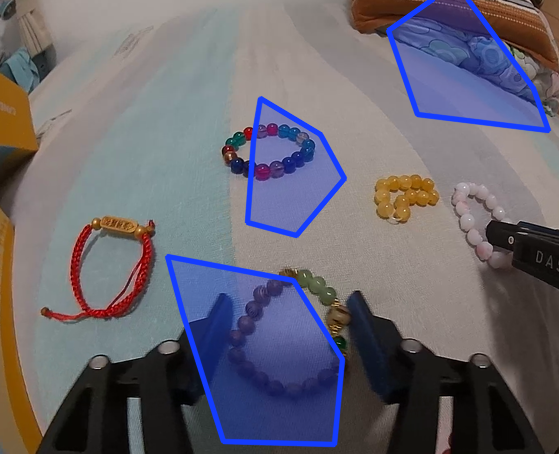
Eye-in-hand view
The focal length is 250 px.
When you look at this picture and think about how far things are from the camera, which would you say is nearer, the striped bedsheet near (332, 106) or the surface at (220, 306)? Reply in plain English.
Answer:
Closer: the surface at (220, 306)
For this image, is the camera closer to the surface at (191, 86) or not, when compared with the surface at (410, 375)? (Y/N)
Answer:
N
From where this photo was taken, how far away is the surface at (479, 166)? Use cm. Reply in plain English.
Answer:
That's 18.2 cm.
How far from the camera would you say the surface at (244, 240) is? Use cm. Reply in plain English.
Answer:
Its depth is about 13.5 cm.
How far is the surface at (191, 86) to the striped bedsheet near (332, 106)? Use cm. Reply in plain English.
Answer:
It's about 18.4 cm.
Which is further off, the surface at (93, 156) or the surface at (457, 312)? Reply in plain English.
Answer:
That's the surface at (93, 156).
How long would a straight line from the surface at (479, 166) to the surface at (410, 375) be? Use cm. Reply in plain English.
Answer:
The distance is about 22.3 cm.
